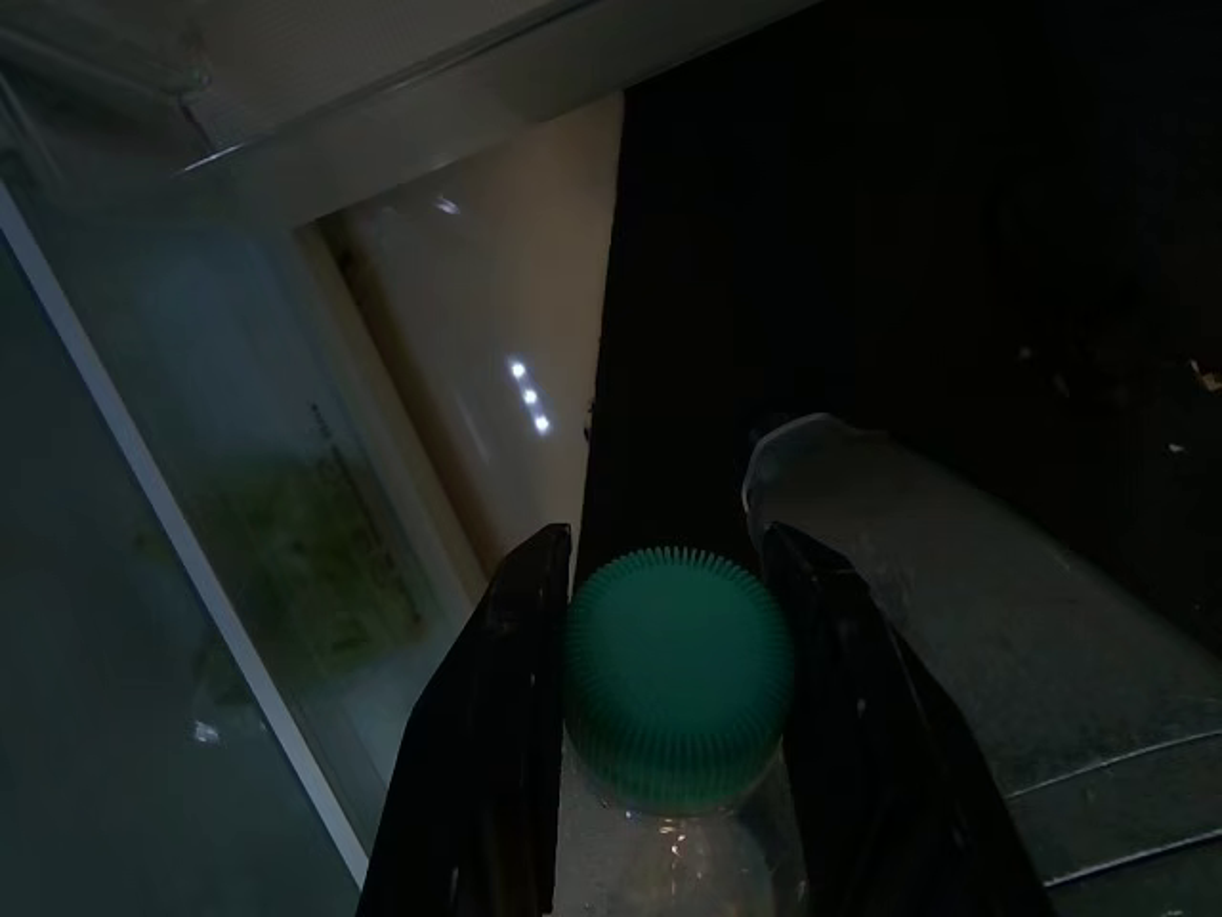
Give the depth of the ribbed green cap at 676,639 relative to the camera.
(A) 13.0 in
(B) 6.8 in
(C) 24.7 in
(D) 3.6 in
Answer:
(D)
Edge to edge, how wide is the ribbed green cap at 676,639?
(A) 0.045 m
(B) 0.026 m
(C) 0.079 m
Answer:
(B)
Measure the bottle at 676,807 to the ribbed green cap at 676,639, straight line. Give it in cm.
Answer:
1.9 cm.
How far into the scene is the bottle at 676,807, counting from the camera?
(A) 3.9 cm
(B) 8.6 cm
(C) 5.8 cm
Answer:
(B)
